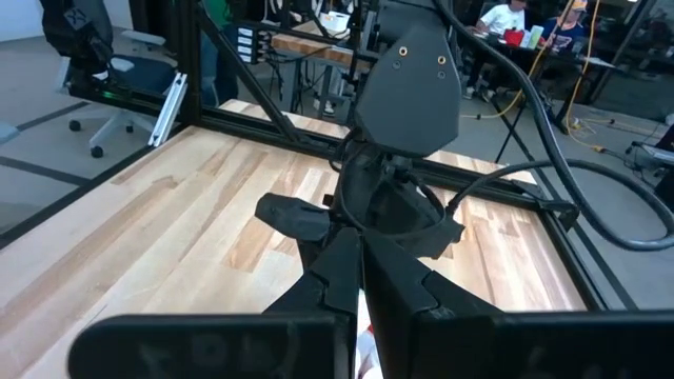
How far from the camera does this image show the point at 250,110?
2.649ft

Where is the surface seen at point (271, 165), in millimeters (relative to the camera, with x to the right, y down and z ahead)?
(-116, -43, 633)

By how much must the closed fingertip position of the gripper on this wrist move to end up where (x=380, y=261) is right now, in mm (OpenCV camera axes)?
(0, -1, -27)

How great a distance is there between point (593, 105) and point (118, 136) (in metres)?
4.762

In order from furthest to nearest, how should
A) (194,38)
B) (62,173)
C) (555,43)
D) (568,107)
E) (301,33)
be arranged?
1. (568,107)
2. (555,43)
3. (62,173)
4. (301,33)
5. (194,38)

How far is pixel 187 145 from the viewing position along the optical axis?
2.108 feet

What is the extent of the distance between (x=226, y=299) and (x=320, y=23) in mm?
1635

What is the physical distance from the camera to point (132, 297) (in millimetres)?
363

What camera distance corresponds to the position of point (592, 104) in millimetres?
3918

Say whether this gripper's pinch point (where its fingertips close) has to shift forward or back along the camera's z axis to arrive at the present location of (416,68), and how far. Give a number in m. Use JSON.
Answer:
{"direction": "forward", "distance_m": 0.091}

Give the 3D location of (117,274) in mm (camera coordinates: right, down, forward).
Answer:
(-244, 96, 384)

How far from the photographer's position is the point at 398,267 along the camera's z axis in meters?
0.077

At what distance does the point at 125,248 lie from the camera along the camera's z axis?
41.5cm

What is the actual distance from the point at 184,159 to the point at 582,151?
3.613m

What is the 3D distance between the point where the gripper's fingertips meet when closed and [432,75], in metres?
0.132

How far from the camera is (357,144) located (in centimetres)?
27.6

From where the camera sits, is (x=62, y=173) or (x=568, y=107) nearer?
(x=62, y=173)

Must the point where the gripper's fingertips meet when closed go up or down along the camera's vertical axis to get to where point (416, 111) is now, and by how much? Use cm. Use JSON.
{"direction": "up", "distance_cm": 6.4}

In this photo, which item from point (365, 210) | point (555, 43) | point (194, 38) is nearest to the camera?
point (365, 210)

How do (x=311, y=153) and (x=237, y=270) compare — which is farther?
(x=311, y=153)

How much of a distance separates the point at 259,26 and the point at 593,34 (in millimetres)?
3541

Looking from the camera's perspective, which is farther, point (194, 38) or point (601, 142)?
point (601, 142)

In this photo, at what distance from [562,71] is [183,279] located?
444.5 centimetres

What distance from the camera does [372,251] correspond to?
0.292 ft

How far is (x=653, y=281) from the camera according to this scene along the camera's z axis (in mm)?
1836

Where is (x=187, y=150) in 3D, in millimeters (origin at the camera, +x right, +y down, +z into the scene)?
(-270, -72, 631)

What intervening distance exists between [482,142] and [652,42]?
2278 mm
